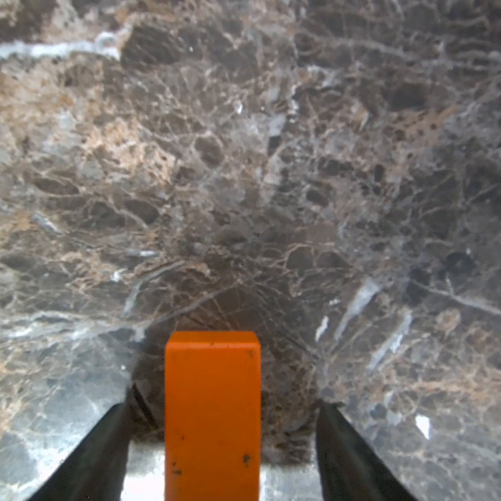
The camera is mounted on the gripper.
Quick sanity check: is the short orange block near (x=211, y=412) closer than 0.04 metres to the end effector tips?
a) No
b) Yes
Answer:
b) Yes
